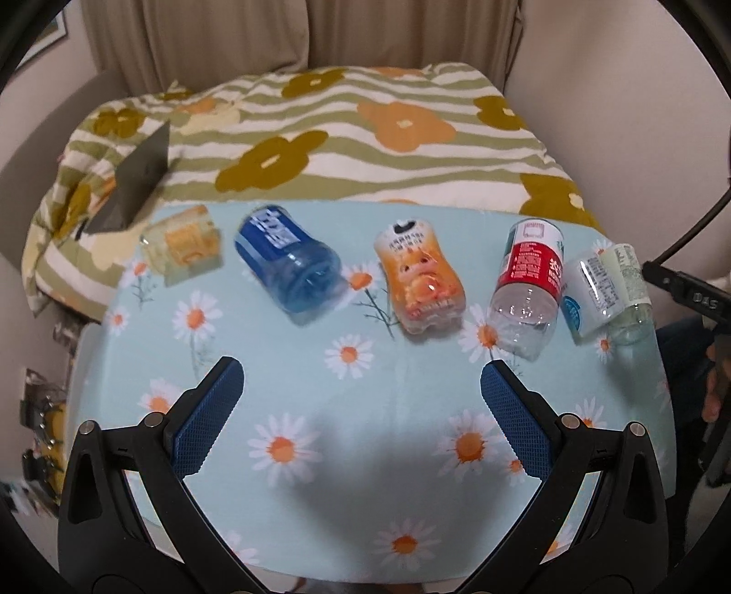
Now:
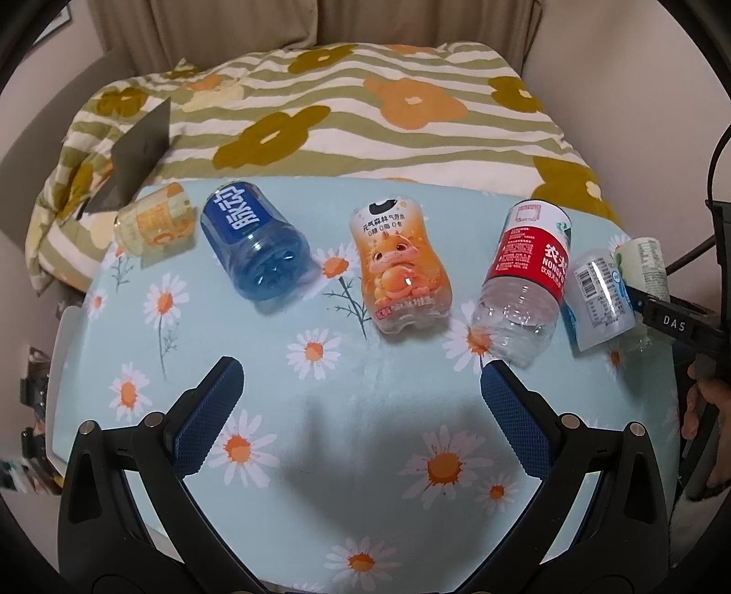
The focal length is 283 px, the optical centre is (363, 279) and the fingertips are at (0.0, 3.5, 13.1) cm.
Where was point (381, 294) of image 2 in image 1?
[411, 299]
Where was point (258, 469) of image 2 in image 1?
[303, 466]
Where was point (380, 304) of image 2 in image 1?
[411, 307]
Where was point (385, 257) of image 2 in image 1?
[412, 268]
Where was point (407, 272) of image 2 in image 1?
[431, 279]
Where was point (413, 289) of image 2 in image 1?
[438, 293]
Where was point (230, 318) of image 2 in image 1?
[266, 330]
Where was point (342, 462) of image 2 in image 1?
[380, 451]
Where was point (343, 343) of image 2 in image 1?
[375, 346]
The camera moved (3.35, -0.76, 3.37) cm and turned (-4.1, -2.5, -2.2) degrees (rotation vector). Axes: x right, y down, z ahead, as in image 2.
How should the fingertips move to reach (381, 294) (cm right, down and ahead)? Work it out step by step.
In image 1: (411, 299)
Lens distortion: small
Corrected for the turn = (411, 299) rotated by (4.1, 2.5, 2.2) degrees = (423, 281)
Disparity in x = 423 - 381 = 42 px
Pixels from centre = 423 - 363 = 60 px
Depth = (focal length * move right - pixels from centre * move ahead) / disparity = (283 * 3.35 - 60 * 3.37) / 42 = (948.05 - 202.2) / 42 = 745.85 / 42 = 17.8 cm
Right of the camera = (x - centre x) * depth / focal length = (381 - 363) * 17.8 / 283 = 1.1 cm
Down from the camera = (y - centre y) * depth / focal length = (294 - 279) * 17.8 / 283 = 0.9 cm
From the fingertips = (right, down, depth) - fingertips = (1.1, 0.9, 17.8) - (0.0, 3.5, 13.1) = (1.1, -2.6, 4.7) cm
Between the fingers? no
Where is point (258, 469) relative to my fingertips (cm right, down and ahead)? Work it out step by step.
In image 1: (303, 466)
Lens distortion: too large to triangulate
Depth ~ 16.6 cm
Right of the camera ~ -7.9 cm
Down from the camera ~ 14.3 cm
From the fingertips = (right, down, depth) - fingertips = (-7.9, 14.3, 16.6) - (0.0, 3.5, 13.1) = (-7.9, 10.8, 3.5) cm
Between the fingers? no
